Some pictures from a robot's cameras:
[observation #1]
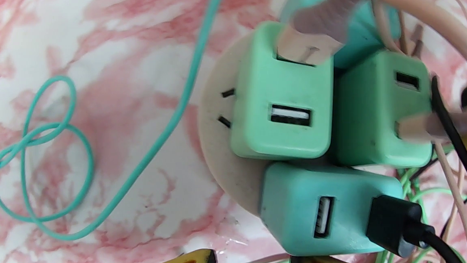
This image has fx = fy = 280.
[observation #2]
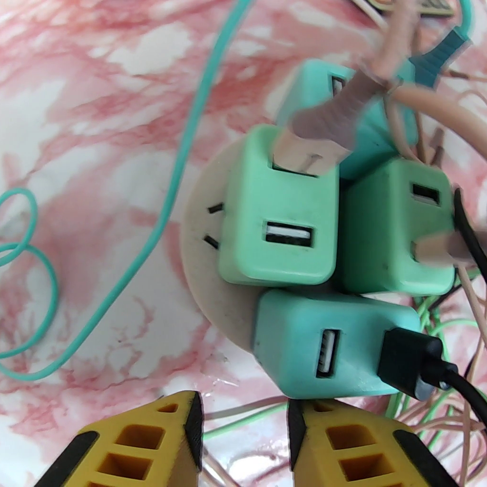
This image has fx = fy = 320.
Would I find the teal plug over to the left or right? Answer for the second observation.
right
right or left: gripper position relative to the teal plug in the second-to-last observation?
left
